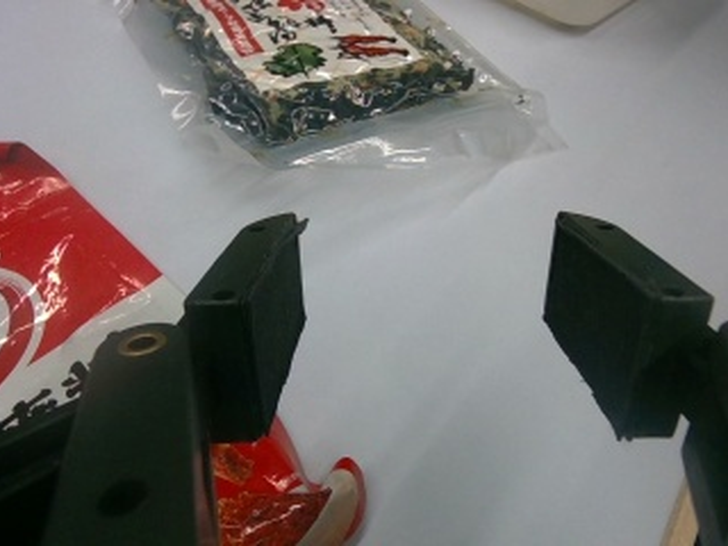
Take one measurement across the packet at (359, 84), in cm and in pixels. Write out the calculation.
Physical size ≈ 18.5 cm
Opposite edges: (160, 84), (513, 84)
Size in pixels = 513 − 160 = 353 px
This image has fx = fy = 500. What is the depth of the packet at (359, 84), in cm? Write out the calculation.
Depth = focal length × physical size ÷ size in pixels = 500 × 18.5 ÷ 353 = 26.2 cm
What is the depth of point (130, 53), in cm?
27.5
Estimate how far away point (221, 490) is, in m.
0.13
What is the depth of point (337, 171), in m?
0.23
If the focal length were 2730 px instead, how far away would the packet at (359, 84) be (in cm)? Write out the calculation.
Depth = focal length × physical size ÷ size in pixels = 2730 × 18.5 ÷ 353 = 143.1 cm
